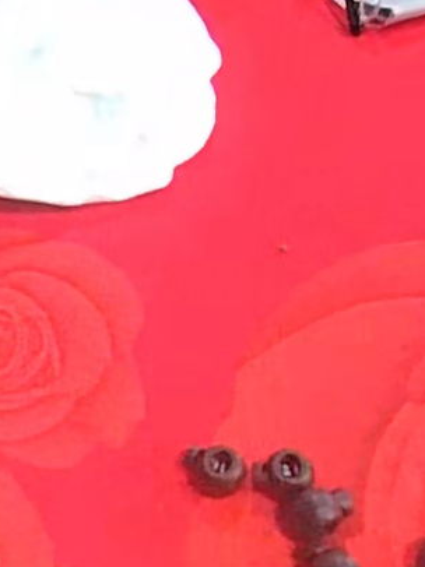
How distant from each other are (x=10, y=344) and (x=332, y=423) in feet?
0.389

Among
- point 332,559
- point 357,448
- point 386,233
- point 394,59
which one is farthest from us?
point 394,59

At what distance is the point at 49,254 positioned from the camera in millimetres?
341

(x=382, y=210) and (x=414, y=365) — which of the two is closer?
(x=414, y=365)

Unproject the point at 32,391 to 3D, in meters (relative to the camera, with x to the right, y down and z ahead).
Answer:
(-0.063, 0.038, 0.301)

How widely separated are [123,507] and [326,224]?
0.462 feet

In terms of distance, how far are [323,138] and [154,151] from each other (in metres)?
0.078

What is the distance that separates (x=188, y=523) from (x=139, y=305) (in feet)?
0.281

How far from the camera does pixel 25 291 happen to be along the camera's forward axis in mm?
329

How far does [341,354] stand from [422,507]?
60 mm

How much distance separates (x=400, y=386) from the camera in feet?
0.992

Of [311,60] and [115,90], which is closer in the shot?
[115,90]

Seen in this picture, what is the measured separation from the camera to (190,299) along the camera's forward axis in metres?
0.324

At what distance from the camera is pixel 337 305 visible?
32.5cm

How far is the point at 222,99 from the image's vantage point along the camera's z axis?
38.8 cm

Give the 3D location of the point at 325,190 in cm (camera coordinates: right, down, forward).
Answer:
(4.7, -3.9, 36.0)

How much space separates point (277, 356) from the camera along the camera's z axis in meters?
0.311

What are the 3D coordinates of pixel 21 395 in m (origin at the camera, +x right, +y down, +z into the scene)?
(-0.067, 0.039, 0.300)

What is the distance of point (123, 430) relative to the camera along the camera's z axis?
0.294 metres

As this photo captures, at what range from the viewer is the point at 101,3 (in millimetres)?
379

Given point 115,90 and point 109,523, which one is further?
point 115,90

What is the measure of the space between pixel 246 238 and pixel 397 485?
11.3 centimetres

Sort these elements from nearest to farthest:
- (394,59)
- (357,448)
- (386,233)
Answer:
(357,448) → (386,233) → (394,59)
